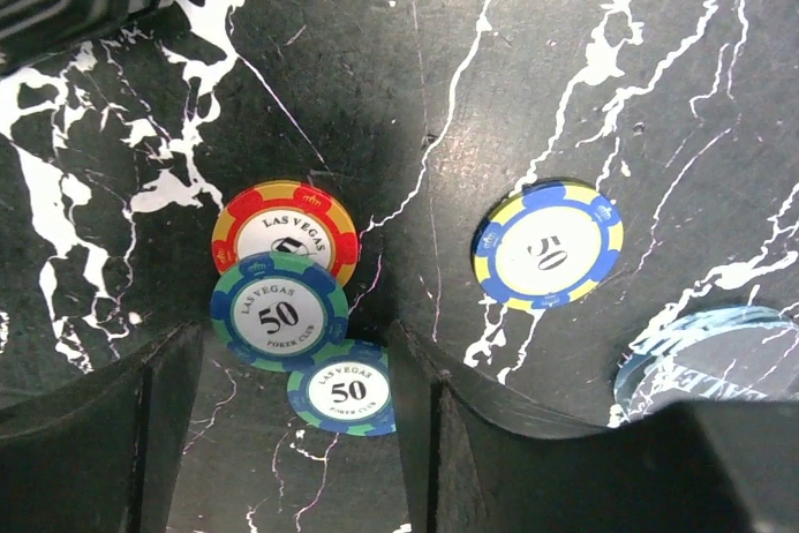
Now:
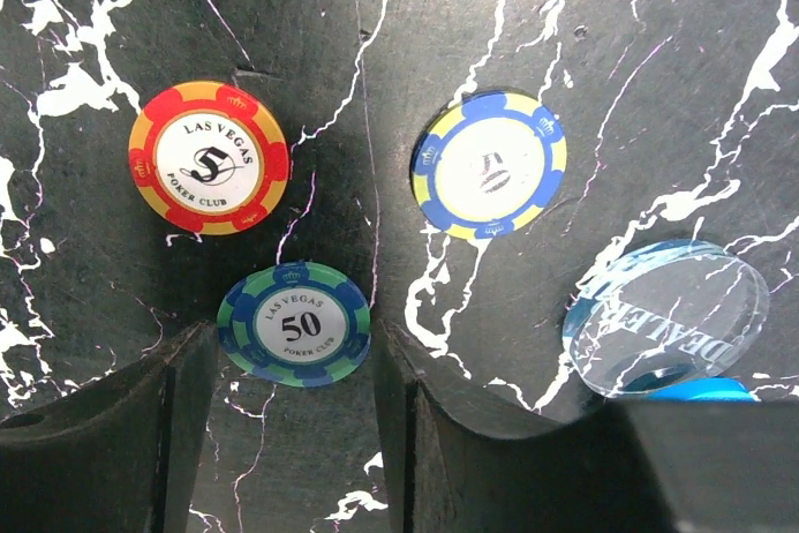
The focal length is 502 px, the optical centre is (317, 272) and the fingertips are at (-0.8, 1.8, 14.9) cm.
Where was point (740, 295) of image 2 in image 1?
[798, 357]
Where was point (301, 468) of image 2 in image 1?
[359, 503]
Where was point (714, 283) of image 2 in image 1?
[771, 347]
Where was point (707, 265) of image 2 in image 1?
[763, 332]
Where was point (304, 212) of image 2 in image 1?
[370, 288]
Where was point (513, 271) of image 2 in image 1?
[567, 335]
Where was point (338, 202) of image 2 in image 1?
[402, 279]
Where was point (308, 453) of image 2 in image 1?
[366, 491]
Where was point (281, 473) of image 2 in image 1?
[341, 507]
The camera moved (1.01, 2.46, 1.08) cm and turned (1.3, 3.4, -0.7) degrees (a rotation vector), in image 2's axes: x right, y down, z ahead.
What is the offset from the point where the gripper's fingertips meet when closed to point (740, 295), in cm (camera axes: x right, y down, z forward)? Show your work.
Match in image 1: (798, 357)
Lens distortion: small
With the camera's turn undone = (798, 357) rotated by (-1.3, -3.4, 0.7) degrees = (745, 369)
Disparity in y = 369 - 295 = 74 px
Pixels from centre = 369 - 272 = 97 px
Depth = (focal length * move down - pixels from centre * move ahead) / disparity = (502 * 2.46 - 97 * 1.08) / 74 = (1234.92 - 104.76) / 74 = 1130.16 / 74 = 15.3 cm
Right of the camera ≈ 13.1 cm
Down from the camera ≈ 0.7 cm
From the fingertips = (right, down, depth) - fingertips = (13.1, 0.7, 15.3) - (-0.8, 1.8, 14.9) = (13.9, -1.1, 0.4) cm
Between the fingers? no
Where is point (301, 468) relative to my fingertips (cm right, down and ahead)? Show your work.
Match in image 1: (359, 503)
Lens distortion: small
With the camera's turn undone = (359, 503) rotated by (-1.3, -3.4, 0.7) degrees = (326, 517)
Disparity in y = 517 - 468 = 49 px
Pixels from centre = 517 - 272 = 245 px
Depth = (focal length * move down - pixels from centre * move ahead) / disparity = (502 * 2.46 - 245 * 1.08) / 49 = (1234.92 - 264.6) / 49 = 970.32 / 49 = 19.8 cm
Right of the camera = (x - centre x) * depth / focal length = (301 - 317) * 19.8 / 502 = -0.6 cm
Down from the camera = (y - centre y) * depth / focal length = (468 - 272) * 19.8 / 502 = 7.7 cm
From the fingertips = (right, down, depth) - fingertips = (-0.6, 7.7, 19.8) - (-0.8, 1.8, 14.9) = (0.2, 5.9, 4.9) cm
Between the fingers? no
